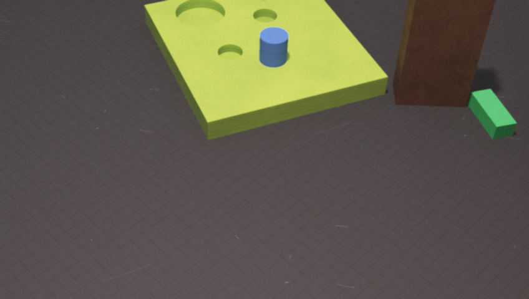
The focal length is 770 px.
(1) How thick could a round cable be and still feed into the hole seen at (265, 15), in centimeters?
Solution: approximately 2.4 centimetres
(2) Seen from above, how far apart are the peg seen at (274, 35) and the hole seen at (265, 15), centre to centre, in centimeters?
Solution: approximately 6.9 centimetres
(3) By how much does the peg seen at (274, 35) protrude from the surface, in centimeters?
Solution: approximately 2.6 centimetres
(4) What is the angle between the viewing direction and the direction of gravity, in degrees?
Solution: approximately 46°
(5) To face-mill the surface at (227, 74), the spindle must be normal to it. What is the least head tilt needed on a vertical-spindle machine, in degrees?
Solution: approximately 0°
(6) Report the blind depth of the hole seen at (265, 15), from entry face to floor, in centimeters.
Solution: approximately 1.0 centimetres
